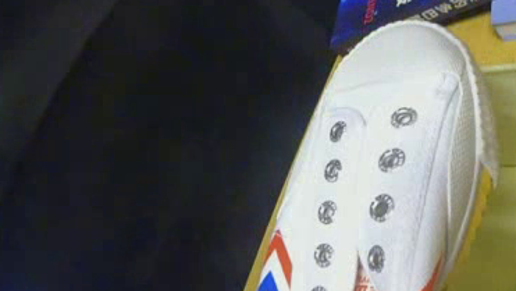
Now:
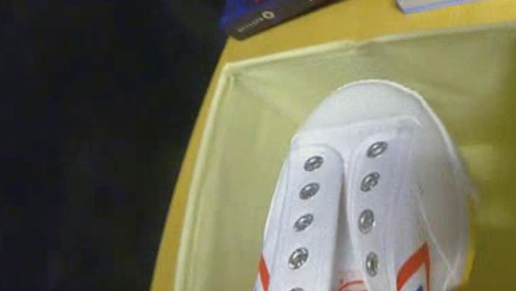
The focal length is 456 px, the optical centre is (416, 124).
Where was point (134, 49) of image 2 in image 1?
[244, 62]
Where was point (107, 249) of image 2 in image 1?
[204, 247]
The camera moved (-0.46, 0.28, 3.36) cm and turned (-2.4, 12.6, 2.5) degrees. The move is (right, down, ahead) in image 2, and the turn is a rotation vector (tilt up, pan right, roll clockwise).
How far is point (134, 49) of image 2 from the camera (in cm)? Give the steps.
Same point in image 1: (244, 62)
Lens distortion: too large to triangulate
Depth ≈ 75.0 cm
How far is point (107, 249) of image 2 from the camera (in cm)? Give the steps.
Same point in image 1: (204, 247)
Lens distortion: too large to triangulate
Depth ≈ 66.0 cm
